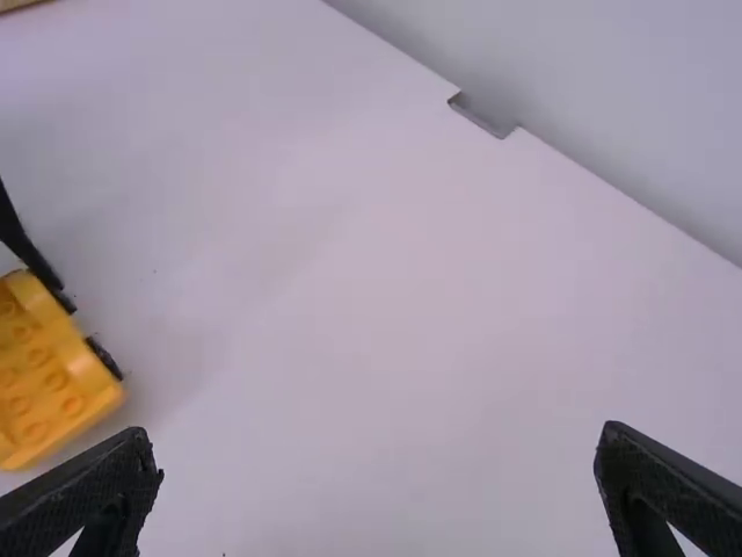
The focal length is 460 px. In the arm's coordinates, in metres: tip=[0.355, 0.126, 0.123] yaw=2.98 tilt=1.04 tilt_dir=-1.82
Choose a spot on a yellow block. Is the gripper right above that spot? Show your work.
Yellow block: pixel (58, 389)
Where the gripper would land: (332, 526)
Gap right in the image: about -0.138 m
Gap up in the image: about 0.056 m
Image right, in the arm's axes = (cos(yaw), sin(yaw)) = (cos(2.98), sin(2.98)) = (-0.987, 0.161)
Image up, in the arm's axes = (-sin(yaw), cos(yaw)) = (-0.161, -0.987)
Move = gap right * image right + gap up * image up = -0.138 * (-0.987, 0.161) + 0.056 * (-0.161, -0.987) = (0.127, -0.077) m
New position = tip + move = (0.355, 0.126) + (0.127, -0.077) = (0.482, 0.049) m
Distance to move = sqrt(0.127^2 + (-0.077)^2) = 0.149 m
Lined up (within 0.02 m)? 0.149 >= 0.02, so no
